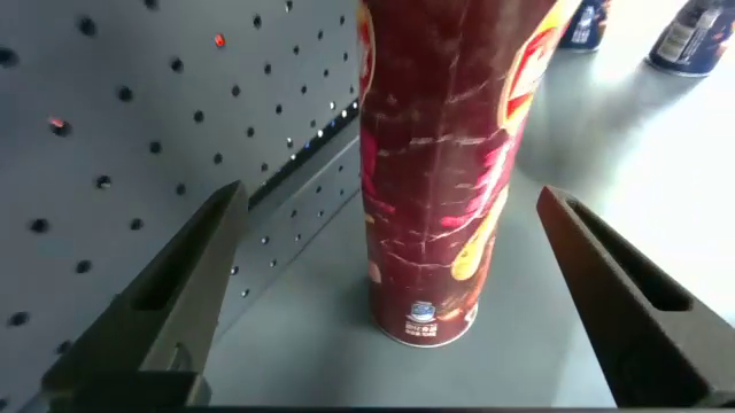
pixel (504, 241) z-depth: 248 millimetres.
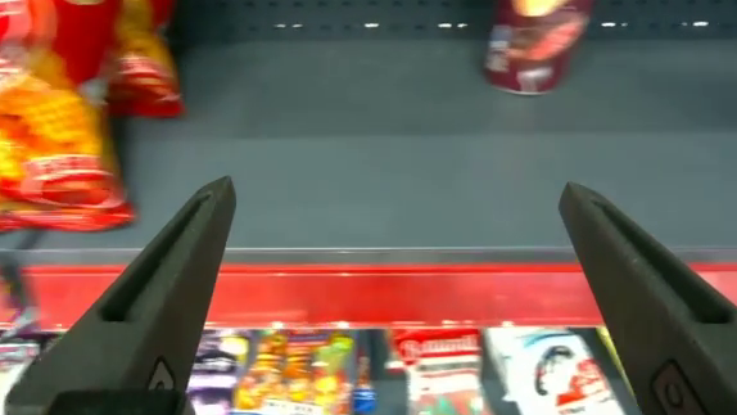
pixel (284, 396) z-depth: 454 millimetres.
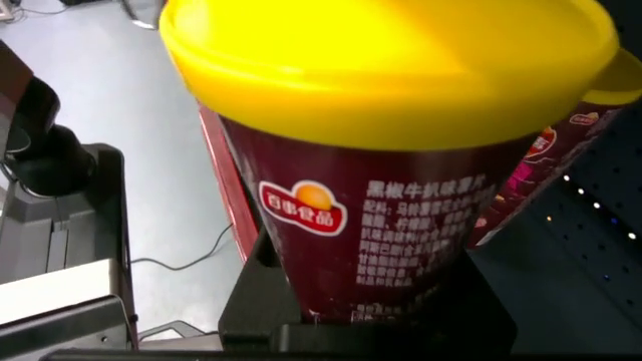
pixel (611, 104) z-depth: 185 millimetres.
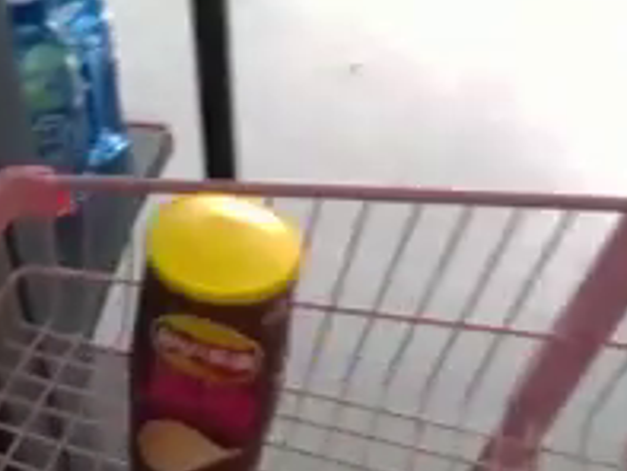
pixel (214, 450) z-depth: 430 millimetres.
